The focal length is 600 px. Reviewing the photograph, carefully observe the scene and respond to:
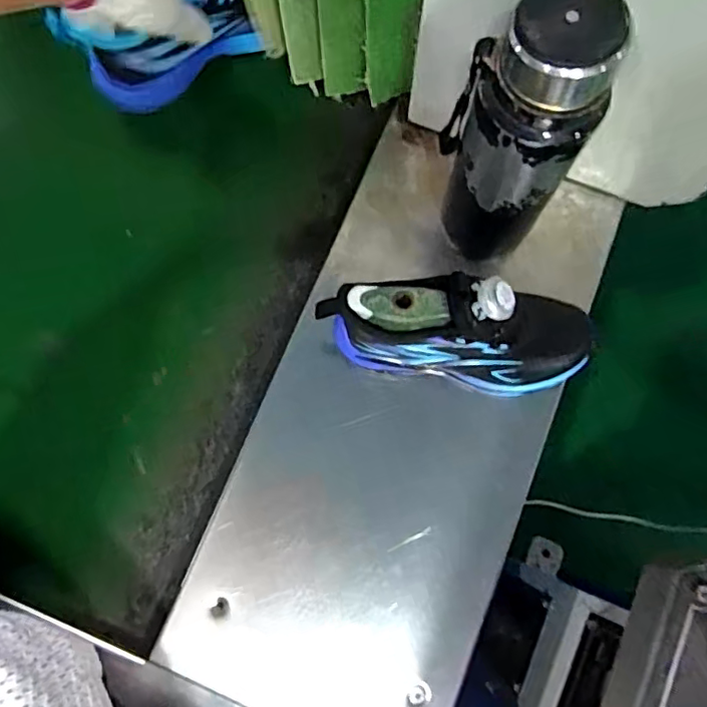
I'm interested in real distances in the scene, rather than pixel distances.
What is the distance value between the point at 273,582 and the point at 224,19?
506 mm

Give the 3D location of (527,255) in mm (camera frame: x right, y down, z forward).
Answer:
(165, -93, 564)

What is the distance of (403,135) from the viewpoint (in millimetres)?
577

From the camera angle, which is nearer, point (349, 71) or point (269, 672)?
point (269, 672)

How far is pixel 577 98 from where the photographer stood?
346 millimetres

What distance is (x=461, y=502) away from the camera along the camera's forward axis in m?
0.50

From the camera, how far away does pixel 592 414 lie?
1.21 meters

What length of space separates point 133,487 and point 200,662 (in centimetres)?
15.7

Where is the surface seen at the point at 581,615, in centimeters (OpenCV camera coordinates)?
(21.2, 24.4, 55.8)

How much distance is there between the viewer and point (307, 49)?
1.782 ft

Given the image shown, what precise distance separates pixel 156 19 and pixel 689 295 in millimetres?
1073

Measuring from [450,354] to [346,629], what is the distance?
23.9 cm

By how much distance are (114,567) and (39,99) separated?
0.47m

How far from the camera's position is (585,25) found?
324 mm

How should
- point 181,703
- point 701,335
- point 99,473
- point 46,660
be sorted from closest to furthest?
point 46,660 → point 181,703 → point 99,473 → point 701,335

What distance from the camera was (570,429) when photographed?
1213mm

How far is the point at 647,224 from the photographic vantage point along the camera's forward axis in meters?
1.18

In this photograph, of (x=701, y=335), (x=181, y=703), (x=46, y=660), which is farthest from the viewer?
(x=701, y=335)

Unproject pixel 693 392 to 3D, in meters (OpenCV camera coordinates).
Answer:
(0.652, 0.075, 1.148)

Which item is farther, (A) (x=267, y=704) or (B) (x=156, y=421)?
(B) (x=156, y=421)

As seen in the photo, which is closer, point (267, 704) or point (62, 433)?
point (267, 704)

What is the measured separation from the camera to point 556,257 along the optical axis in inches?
22.03

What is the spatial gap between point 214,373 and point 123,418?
0.302 feet
